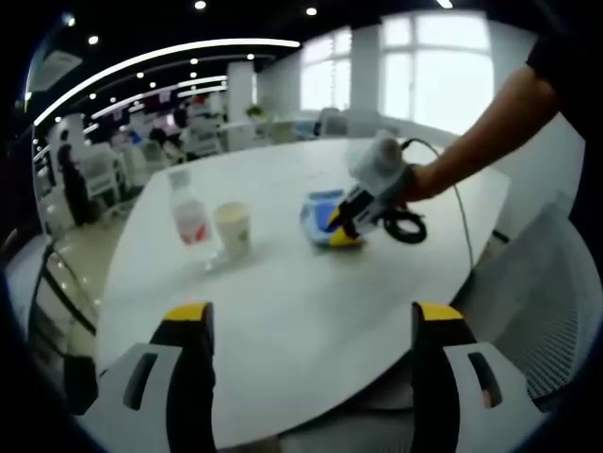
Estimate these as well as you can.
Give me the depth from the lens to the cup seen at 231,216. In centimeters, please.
Somewhere near 31.4 cm.
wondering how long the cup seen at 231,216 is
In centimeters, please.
It comes to about 10.2 cm.
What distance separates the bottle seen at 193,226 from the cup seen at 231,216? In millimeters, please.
roughly 69 mm
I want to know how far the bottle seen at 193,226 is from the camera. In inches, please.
It's 10.3 in away.
